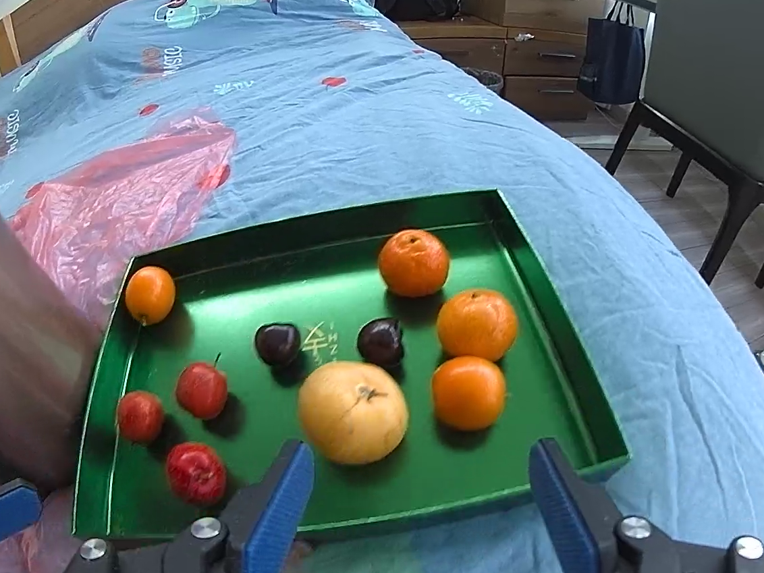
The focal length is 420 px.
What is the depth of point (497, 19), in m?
1.208
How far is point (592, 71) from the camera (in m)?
1.185
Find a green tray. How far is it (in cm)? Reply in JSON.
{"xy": [575, 370], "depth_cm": 22.4}
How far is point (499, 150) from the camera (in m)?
0.398
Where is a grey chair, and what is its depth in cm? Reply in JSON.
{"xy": [730, 80], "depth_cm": 54.2}
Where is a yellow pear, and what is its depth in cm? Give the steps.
Pixel: (353, 412)
Edge pixels: (297, 413), (408, 413)
Apparent span = 408 - 297 = 111 px
Physical span: about 5.3 cm
Distance = focal length * physical span / apparent span = 420 * 5.3 / 111 = 20.1 cm
